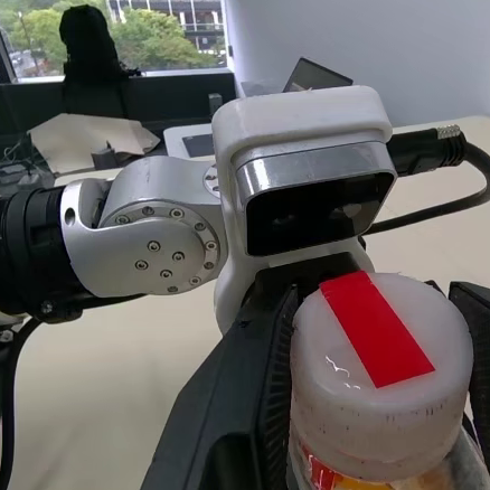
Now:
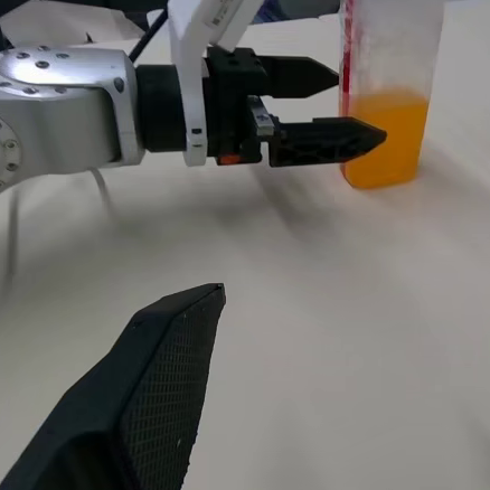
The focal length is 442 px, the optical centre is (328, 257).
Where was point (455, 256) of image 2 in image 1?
hidden
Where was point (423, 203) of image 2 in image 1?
hidden
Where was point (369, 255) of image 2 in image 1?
hidden
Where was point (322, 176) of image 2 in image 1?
hidden
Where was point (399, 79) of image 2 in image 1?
hidden
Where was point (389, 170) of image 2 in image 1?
hidden
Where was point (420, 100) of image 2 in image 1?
hidden
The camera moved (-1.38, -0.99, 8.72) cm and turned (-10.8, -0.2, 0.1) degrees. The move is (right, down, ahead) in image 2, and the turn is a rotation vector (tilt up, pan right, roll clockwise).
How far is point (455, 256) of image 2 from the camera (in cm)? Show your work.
Match in image 1: hidden, so can't triangulate
Depth ≈ 27.8 cm
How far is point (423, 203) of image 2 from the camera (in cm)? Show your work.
Match in image 1: hidden, so can't triangulate
Depth ≈ 31.8 cm
